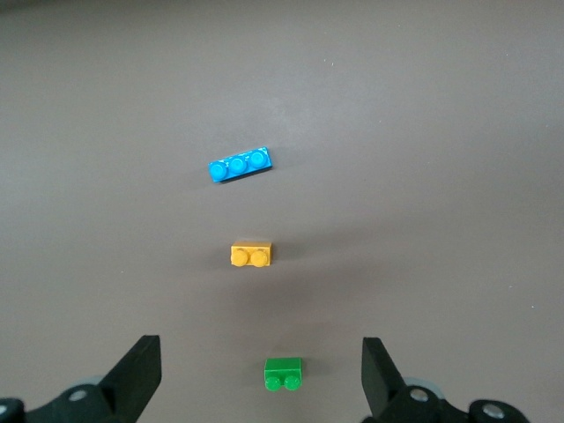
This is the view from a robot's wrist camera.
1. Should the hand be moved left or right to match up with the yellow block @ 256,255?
left
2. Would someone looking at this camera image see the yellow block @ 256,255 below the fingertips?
no
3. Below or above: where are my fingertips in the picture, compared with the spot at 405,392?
above
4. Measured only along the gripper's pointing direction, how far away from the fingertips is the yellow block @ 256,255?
0.376 m
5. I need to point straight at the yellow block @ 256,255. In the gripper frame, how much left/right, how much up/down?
left 0.036 m / down 0.034 m
